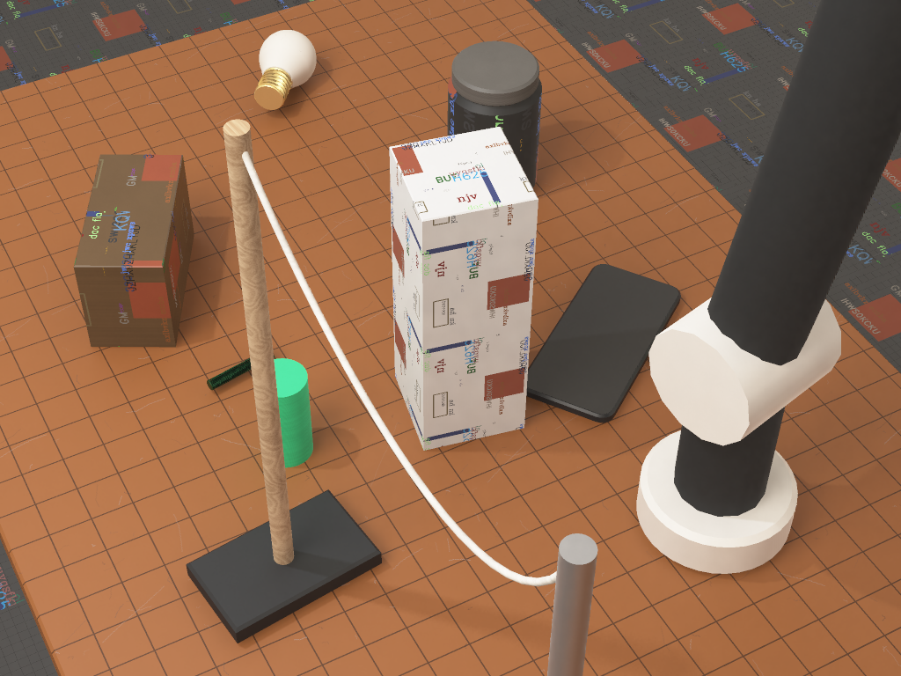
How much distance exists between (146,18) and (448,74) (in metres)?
1.521

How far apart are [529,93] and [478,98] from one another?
3.9 cm

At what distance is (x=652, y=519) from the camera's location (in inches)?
39.59

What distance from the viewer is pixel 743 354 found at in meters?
0.886

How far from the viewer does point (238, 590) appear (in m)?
0.978

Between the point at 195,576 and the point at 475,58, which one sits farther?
the point at 475,58

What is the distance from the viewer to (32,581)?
3.278ft

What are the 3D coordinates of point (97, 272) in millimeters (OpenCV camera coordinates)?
(-240, -45, 1089)

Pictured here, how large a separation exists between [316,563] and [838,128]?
429mm

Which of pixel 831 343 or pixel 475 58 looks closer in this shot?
pixel 831 343

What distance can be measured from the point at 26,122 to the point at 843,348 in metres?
0.680

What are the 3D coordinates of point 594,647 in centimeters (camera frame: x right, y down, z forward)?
(8.7, 18.7, 96.8)

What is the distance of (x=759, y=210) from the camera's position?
822 millimetres

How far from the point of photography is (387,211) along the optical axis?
1247 mm

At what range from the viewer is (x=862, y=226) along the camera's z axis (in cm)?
239.9

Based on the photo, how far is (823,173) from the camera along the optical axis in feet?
2.547

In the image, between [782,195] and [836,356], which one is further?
[836,356]
